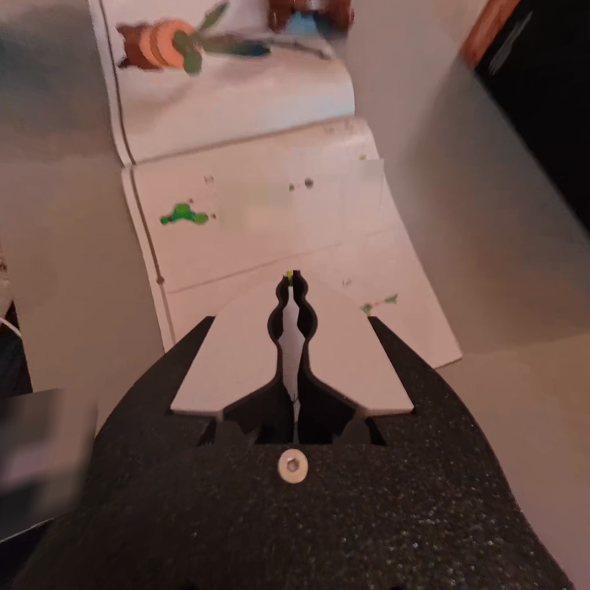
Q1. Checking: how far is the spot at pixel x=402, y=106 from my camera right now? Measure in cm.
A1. 20 centimeters.

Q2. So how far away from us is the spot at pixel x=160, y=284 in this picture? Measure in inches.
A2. 6 inches.

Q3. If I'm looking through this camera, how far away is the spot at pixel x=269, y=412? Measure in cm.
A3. 7 centimeters.

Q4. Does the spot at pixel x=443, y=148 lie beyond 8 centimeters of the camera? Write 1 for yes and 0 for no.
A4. 1

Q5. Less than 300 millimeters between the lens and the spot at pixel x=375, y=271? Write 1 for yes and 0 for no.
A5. 1

